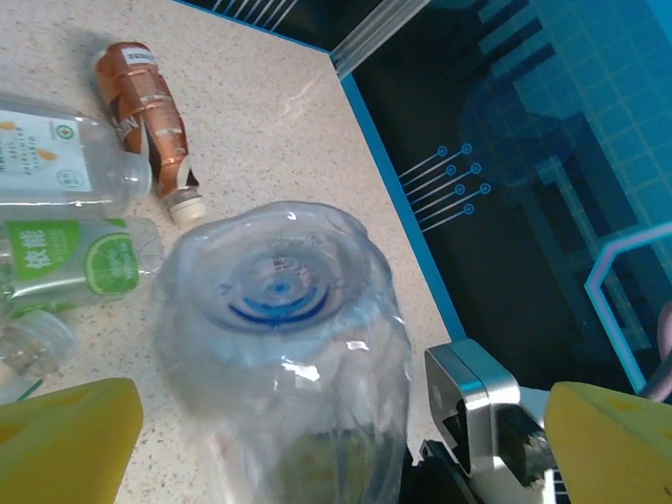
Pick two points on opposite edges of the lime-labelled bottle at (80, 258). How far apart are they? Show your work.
Actual span ≈ 5.8 cm
Edges: (80, 220), (82, 304)
Span in pixels = sqrt((82 - 80)^2 + (304 - 220)^2) = 84 px
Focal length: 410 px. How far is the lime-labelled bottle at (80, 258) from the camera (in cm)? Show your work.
Depth = focal length * actual span / span in pixels = 410 * 5.8 / 84 = 28.3 cm
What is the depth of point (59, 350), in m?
0.26
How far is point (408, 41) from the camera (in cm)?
70.5
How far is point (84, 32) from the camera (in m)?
0.40
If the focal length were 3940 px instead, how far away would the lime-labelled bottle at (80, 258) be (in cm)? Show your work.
Depth = focal length * actual span / span in pixels = 3940 * 5.8 / 84 = 272.0 cm
